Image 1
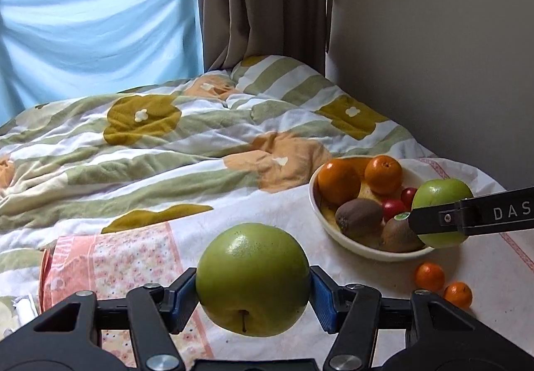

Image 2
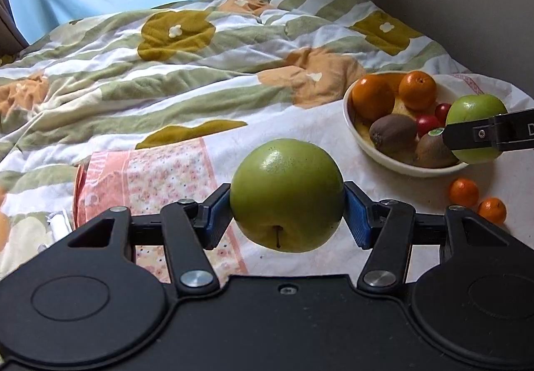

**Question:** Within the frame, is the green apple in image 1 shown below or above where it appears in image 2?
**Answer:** below

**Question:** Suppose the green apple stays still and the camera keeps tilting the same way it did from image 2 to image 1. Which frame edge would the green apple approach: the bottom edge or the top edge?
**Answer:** the bottom edge

